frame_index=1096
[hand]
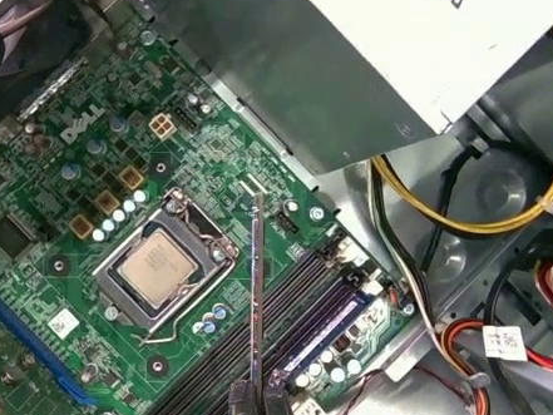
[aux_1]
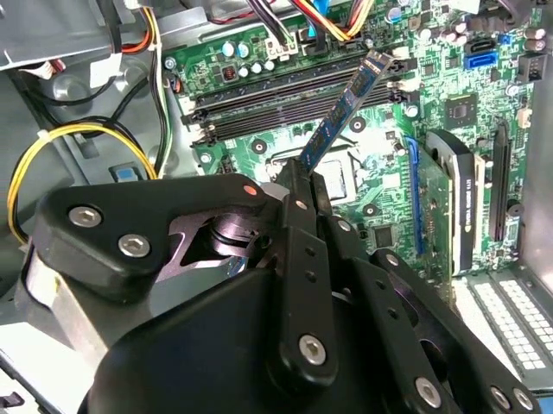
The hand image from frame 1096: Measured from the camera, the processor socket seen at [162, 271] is 25.7 cm away.
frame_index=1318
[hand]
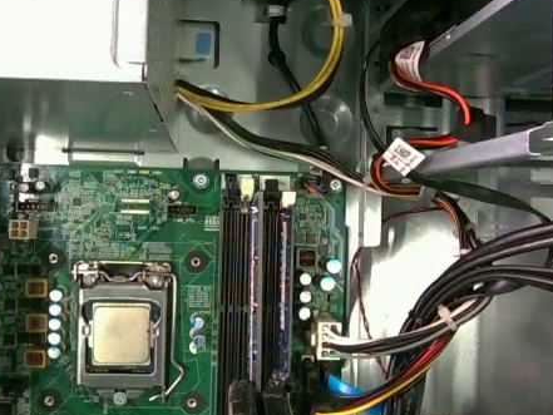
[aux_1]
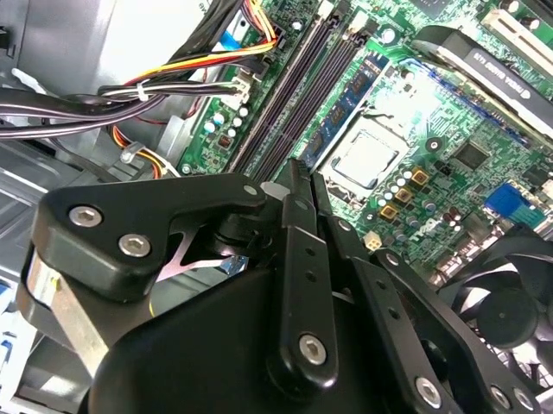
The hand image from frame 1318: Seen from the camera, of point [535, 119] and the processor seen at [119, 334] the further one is point [535, 119].
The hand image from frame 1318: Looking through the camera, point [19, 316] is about 24.8 cm away.
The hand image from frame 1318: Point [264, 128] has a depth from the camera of 28.0 cm.
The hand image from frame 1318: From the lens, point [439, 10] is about 21.4 cm away.
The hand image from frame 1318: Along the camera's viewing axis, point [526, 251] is 21.4 cm out.
